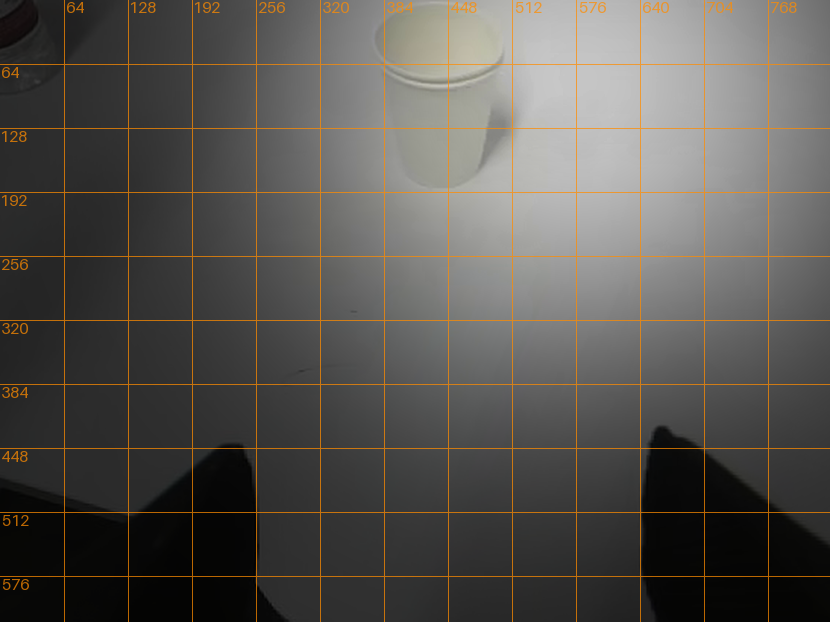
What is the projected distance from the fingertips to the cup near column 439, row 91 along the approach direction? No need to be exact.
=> around 32 cm
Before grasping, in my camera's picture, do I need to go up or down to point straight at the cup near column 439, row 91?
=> up
